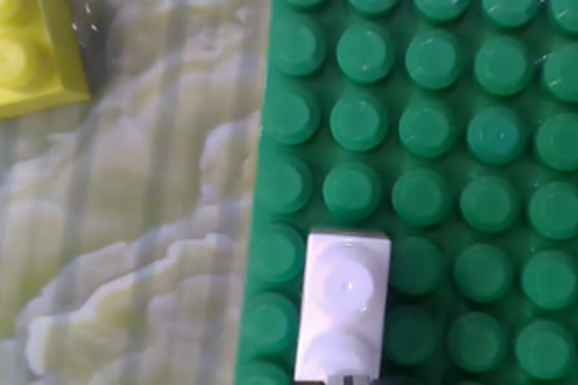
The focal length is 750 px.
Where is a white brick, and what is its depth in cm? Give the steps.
Pixel: (346, 304)
Opposite edges: (300, 304), (385, 313)
Apparent size = sqrt((385 - 300)^2 + (313 - 304)^2) = 85 px
Real size: about 3.2 cm
Distance from the camera = focal length * real size / apparent size = 750 * 3.2 / 85 = 28.2 cm
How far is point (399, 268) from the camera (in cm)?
34.5
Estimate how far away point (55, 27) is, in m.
0.37
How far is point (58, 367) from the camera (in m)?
0.40
